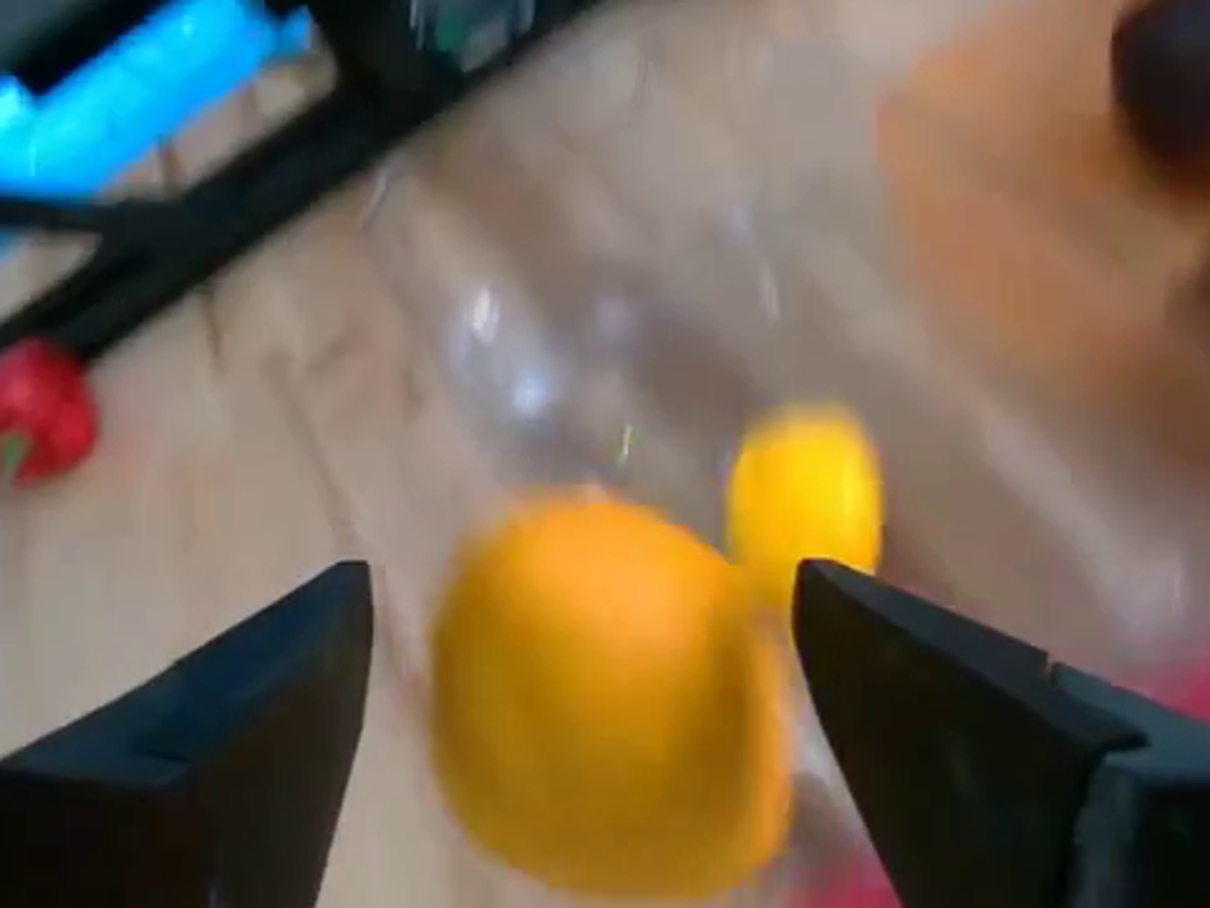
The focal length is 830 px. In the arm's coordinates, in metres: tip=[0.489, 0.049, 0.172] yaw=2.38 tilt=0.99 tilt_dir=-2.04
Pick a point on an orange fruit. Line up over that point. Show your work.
Orange fruit: pixel (608, 694)
Where the gripper would land: (601, 599)
Error right in the image ~ 0.000 m
Error up in the image ~ -0.011 m
Image right, in the arm's axes = (cos(yaw), sin(yaw)) = (cos(2.38), sin(2.38)) = (-0.724, 0.690)
Image up, in the arm's axes = (-sin(yaw), cos(yaw)) = (-0.690, -0.724)
Move = error right * image right + error up * image up = 0.000 * (-0.724, 0.690) + (-0.011) * (-0.690, -0.724) = (0.008, 0.008) m
Target = tip + move = (0.489, 0.049) + (0.008, 0.008) = (0.497, 0.057) m
Distance to move = sqrt(0.008**2 + 0.008**2) = 0.011 m
Lined up before moving (within 0.02 m)? 0.011 < 0.02, so yes
